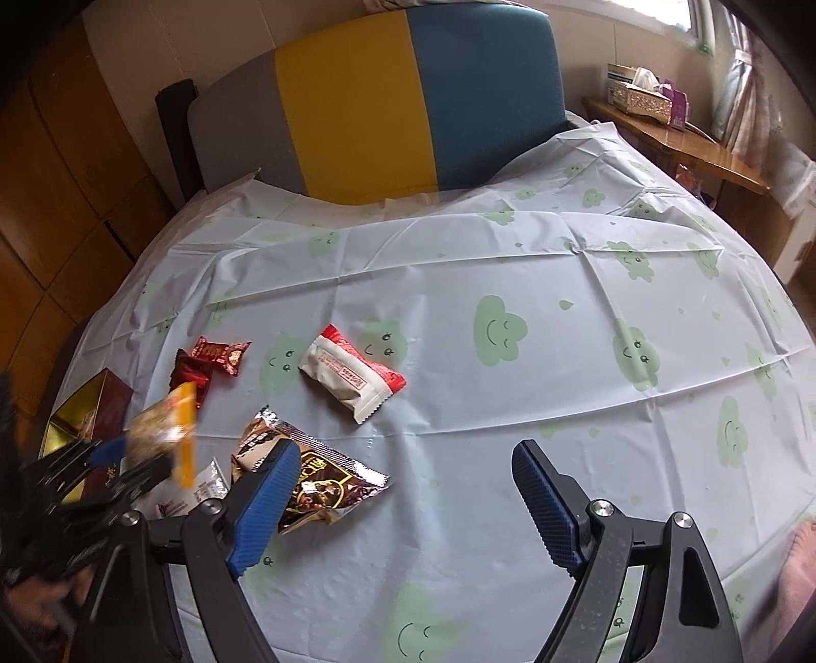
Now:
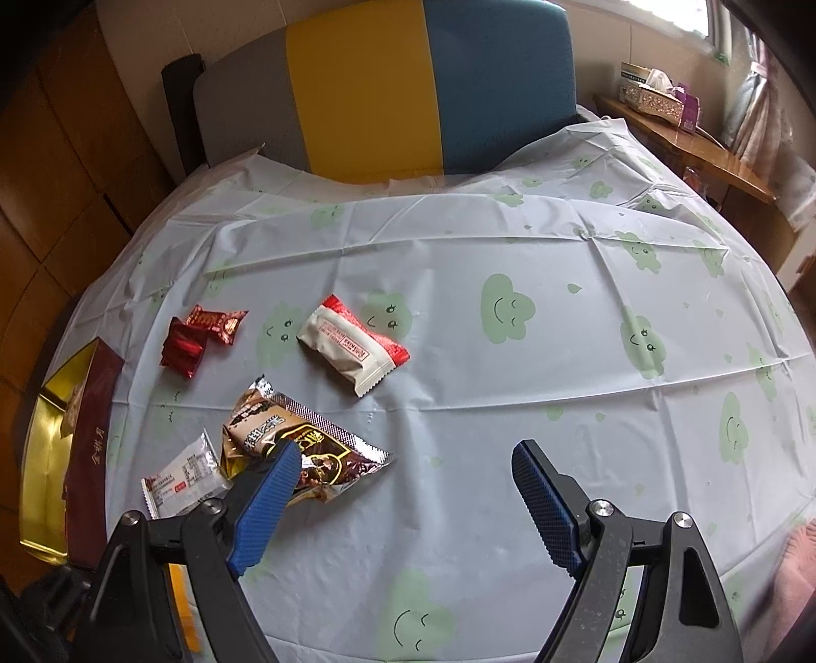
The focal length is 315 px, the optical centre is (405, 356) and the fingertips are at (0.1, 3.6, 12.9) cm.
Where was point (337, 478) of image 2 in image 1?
[340, 502]
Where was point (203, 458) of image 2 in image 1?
[213, 485]
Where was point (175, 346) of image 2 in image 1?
[182, 378]
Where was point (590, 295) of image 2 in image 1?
[582, 310]
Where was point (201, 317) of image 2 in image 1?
[205, 349]
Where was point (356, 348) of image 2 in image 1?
[354, 377]
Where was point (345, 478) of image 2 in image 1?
[347, 502]
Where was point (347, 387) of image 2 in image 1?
[346, 415]
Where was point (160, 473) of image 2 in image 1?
[173, 499]
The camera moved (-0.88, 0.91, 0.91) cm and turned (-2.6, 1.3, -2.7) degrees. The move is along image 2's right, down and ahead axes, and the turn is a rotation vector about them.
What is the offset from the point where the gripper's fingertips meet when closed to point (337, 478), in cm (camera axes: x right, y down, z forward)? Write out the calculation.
Match in image 1: (340, 502)
Lens distortion: too large to triangulate
Estimated depth ~ 16.6 cm
Right of the camera ~ -3.9 cm
Down from the camera ~ 7.0 cm
From the fingertips = (right, down, depth) - fingertips = (-3.9, 7.0, 16.6) - (0.1, 3.6, 12.9) = (-4.0, 3.4, 3.7) cm
Between the fingers? no
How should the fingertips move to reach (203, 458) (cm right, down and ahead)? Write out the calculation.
Match in image 1: (213, 485)
Lens distortion: too large to triangulate
Estimated depth ~ 19.2 cm
Right of the camera ~ -15.3 cm
Down from the camera ~ 7.7 cm
From the fingertips = (right, down, depth) - fingertips = (-15.3, 7.7, 19.2) - (0.1, 3.6, 12.9) = (-15.4, 4.1, 6.3) cm
Between the fingers? no
